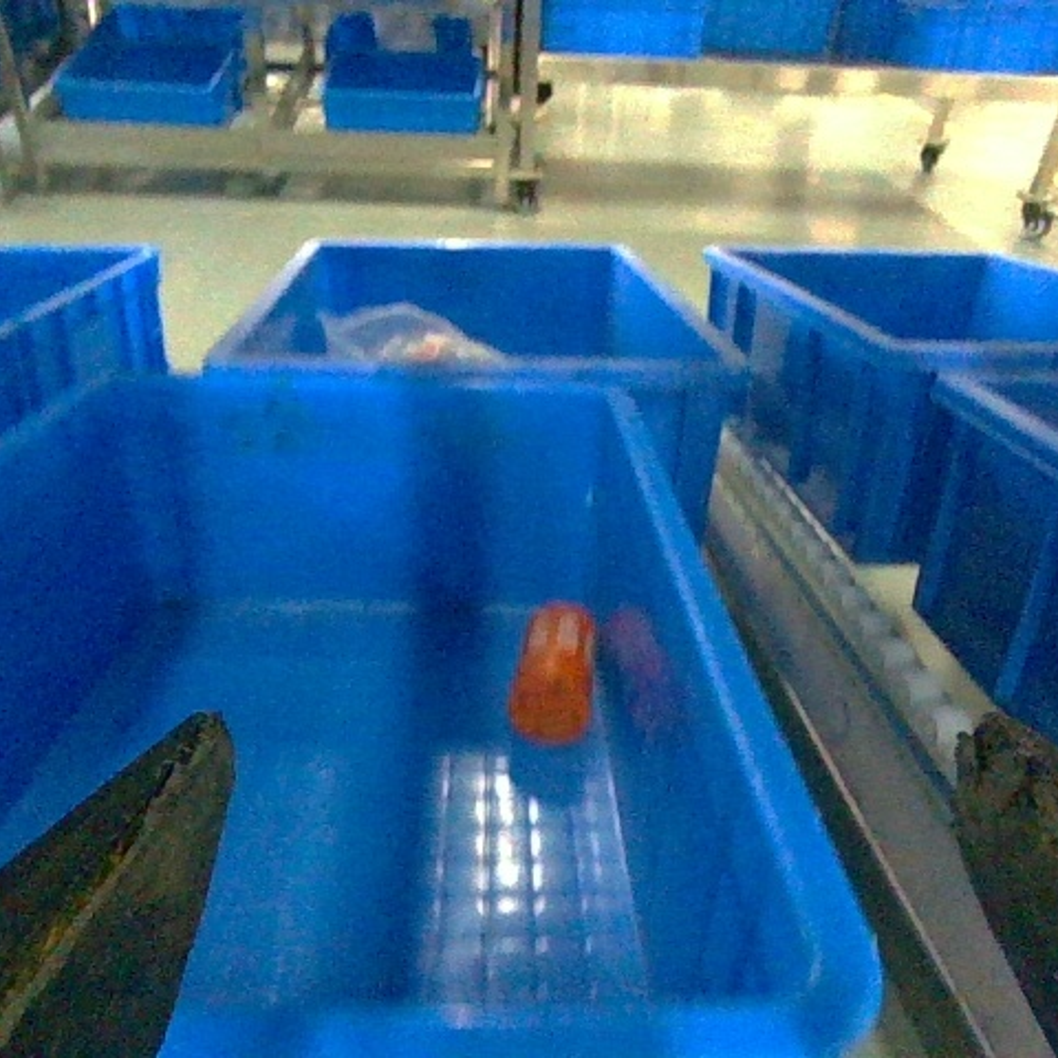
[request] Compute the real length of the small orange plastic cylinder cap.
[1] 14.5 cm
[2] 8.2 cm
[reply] 2
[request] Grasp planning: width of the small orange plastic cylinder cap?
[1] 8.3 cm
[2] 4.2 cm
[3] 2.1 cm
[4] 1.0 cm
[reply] 2
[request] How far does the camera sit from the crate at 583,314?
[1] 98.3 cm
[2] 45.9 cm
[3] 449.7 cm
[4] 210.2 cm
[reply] 1
